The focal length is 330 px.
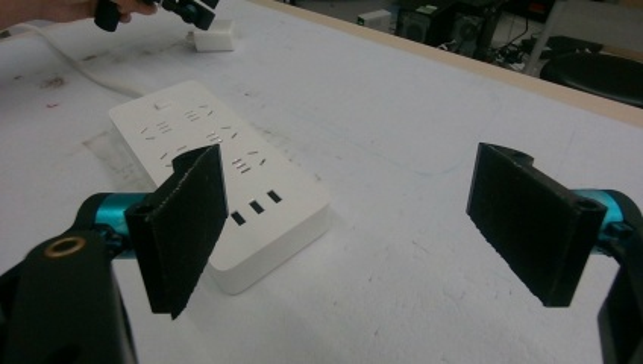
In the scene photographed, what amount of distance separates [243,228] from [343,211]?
3.14 inches

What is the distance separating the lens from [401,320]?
0.192m

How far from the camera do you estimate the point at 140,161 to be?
0.811ft

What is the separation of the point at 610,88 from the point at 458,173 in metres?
0.822

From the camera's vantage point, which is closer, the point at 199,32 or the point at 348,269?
the point at 348,269

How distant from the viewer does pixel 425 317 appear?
19.3 centimetres

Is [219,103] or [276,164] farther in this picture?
[219,103]

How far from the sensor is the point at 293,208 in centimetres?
21.2

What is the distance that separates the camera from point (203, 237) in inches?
3.67

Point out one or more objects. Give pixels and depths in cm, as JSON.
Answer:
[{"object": "small white block", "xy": [213, 37], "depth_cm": 42.6}, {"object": "strip", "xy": [263, 229], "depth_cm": 20.1}]

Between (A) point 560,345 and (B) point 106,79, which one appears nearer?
(A) point 560,345

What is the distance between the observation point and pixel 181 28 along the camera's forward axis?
0.498m

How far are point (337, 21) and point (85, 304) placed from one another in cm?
54.0

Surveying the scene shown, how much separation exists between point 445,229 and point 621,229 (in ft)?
0.545

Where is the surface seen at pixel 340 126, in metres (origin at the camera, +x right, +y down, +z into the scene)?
(0.019, -0.054, 0.322)

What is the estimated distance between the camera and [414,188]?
10.40 inches

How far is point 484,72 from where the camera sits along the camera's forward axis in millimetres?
407

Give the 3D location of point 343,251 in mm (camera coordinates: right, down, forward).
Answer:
(15, 47, 224)
